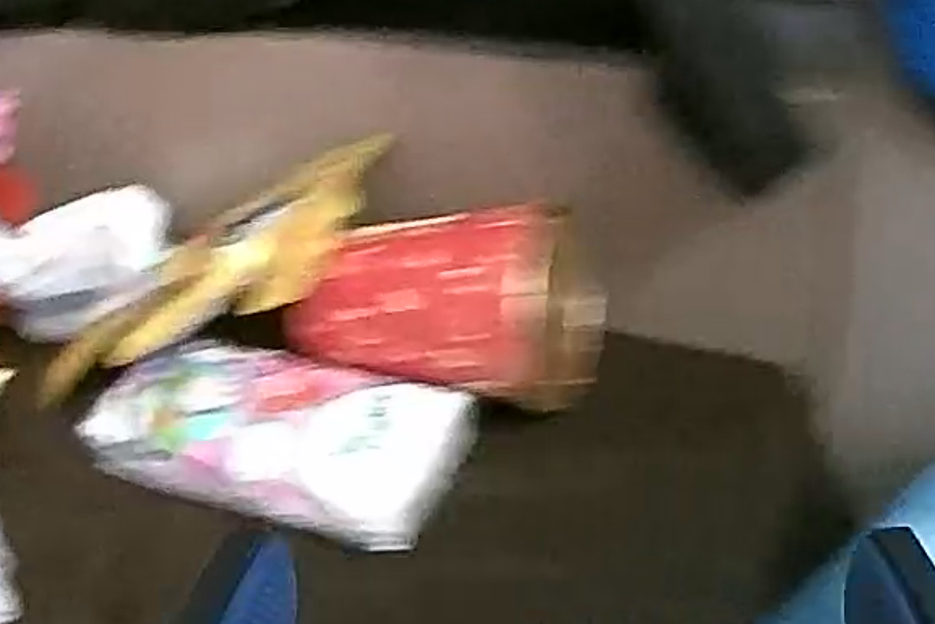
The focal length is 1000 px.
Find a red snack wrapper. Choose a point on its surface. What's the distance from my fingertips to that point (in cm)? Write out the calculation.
Where the fingertips would meet: pixel (576, 552), depth ≈ 12.9 cm
Red snack wrapper: pixel (488, 305), depth ≈ 29.6 cm
Forward = object depth - fingertip depth = 29.6 - 12.9 = 16.7 cm
Right of the fingertips ≈ -2.5 cm
Down from the fingertips ≈ -2.8 cm
Distance = √(forward² + right² + down²) = √(16.7² + (-2.5)² + (-2.8)²) = 17.1 cm
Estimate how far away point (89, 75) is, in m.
0.410
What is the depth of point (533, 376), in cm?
30.1
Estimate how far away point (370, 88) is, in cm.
35.2
